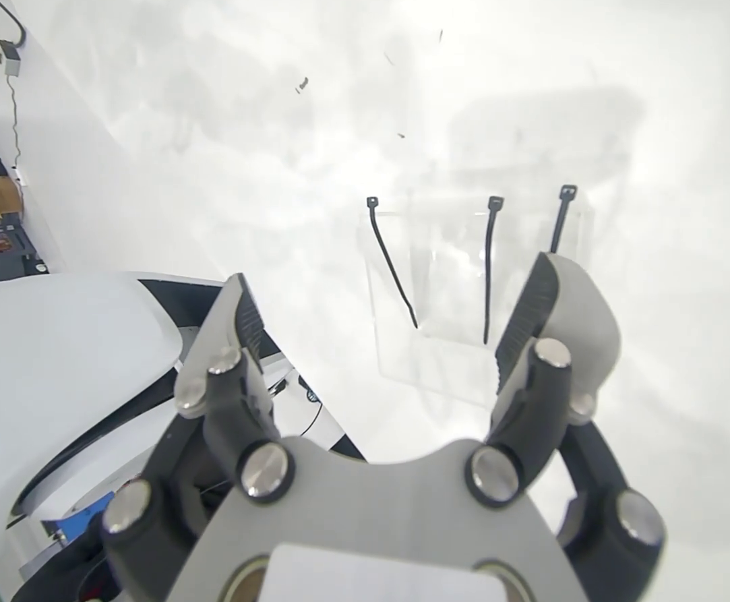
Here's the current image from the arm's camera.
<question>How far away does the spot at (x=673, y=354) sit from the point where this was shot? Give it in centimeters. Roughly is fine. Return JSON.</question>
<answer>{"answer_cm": 13}</answer>
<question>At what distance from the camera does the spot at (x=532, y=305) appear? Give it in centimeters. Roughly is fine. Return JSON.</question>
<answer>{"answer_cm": 9}</answer>
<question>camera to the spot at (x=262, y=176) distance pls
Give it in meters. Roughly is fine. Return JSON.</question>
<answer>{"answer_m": 0.22}</answer>
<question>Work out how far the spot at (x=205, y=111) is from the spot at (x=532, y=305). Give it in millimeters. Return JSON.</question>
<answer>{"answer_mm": 275}</answer>
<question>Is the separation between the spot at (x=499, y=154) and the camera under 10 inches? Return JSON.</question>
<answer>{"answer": true}</answer>
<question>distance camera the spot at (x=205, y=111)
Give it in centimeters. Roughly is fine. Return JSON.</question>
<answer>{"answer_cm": 23}</answer>
